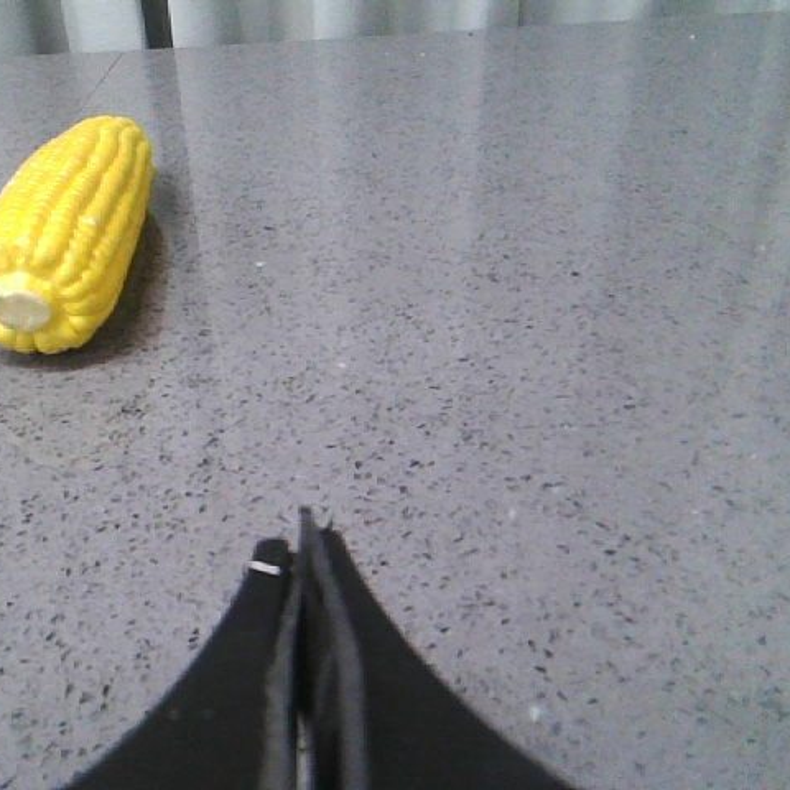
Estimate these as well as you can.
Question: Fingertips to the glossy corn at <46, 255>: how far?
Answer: I'd put it at 16.3 cm.

